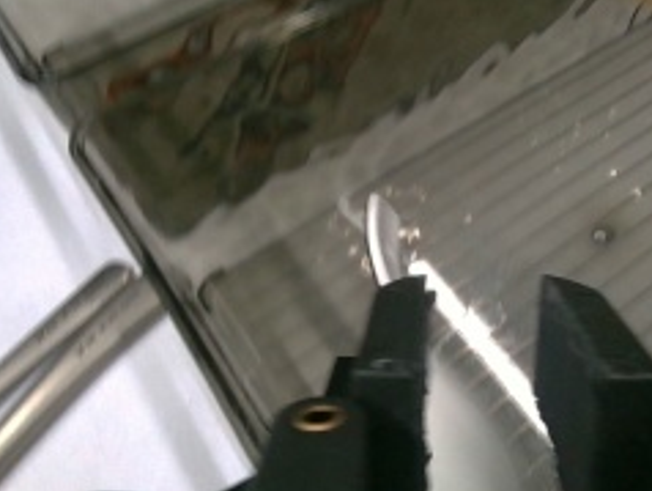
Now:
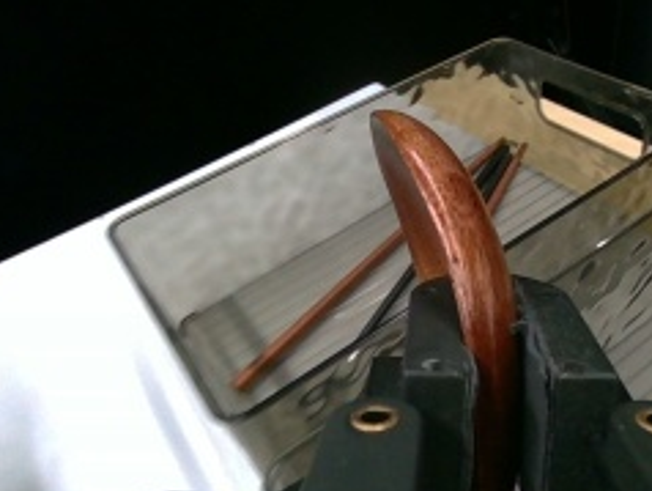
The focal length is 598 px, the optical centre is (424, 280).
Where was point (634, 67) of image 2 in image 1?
out of view
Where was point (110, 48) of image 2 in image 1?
out of view
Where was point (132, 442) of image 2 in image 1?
out of view
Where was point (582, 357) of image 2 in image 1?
on the gripper
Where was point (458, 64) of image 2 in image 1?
out of view
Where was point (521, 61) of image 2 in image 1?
out of view
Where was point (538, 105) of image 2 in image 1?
out of view
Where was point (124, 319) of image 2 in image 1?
out of view
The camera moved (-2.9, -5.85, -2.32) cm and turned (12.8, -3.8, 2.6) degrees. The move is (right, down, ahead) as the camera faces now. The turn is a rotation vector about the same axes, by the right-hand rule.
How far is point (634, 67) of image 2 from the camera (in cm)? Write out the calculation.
In image 1: out of view, so can't triangulate
Depth ≈ 131.8 cm
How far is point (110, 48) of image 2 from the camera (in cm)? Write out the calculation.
In image 1: out of view, so can't triangulate
Depth ≈ 62.9 cm
